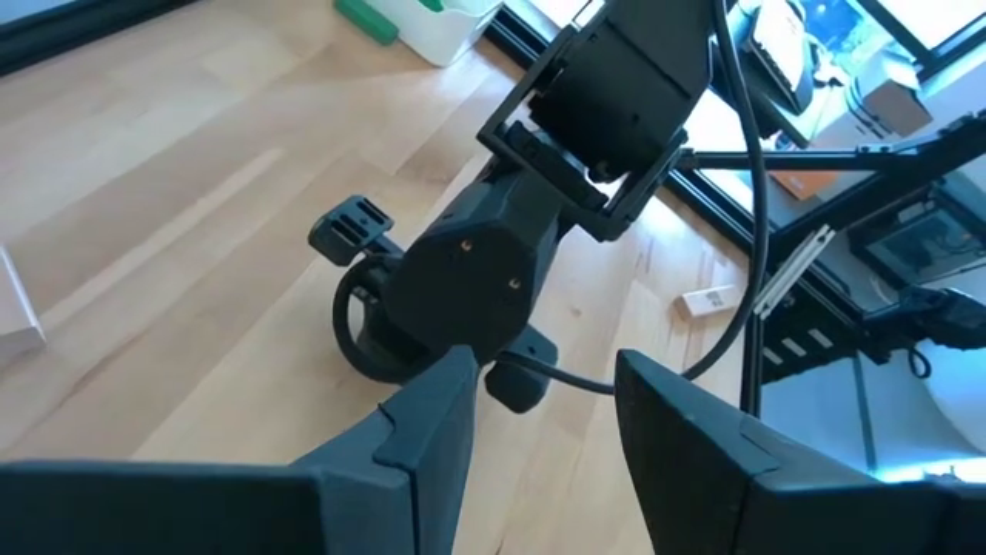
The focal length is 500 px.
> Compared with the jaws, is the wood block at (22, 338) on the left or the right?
For the wood block at (22, 338), it's left.
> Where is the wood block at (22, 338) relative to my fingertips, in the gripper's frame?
Shift 27.3 centimetres to the left, 6.6 centimetres down and 14.8 centimetres forward.
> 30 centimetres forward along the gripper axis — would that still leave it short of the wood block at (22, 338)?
no
